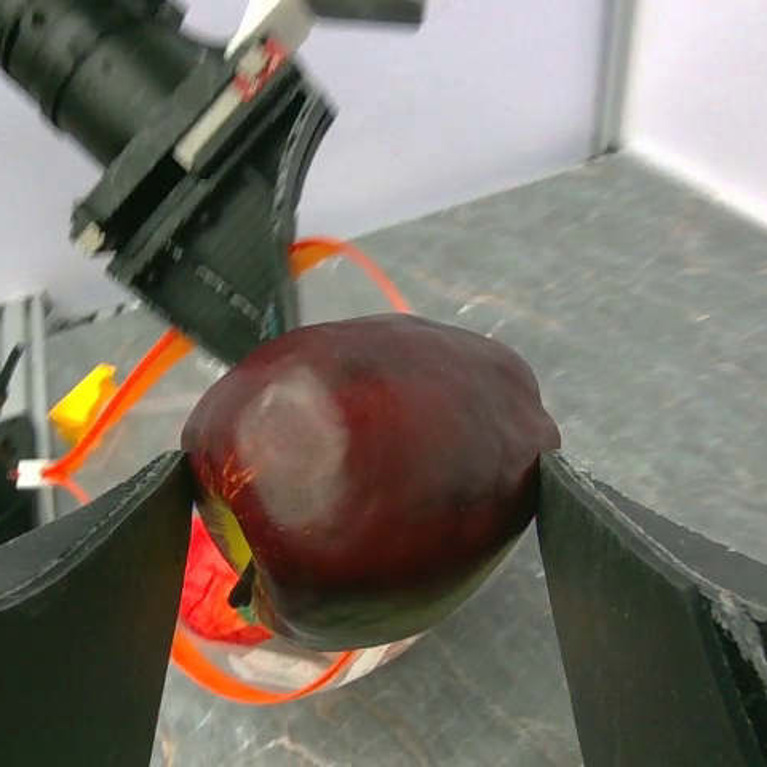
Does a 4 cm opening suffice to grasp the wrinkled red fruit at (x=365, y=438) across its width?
No
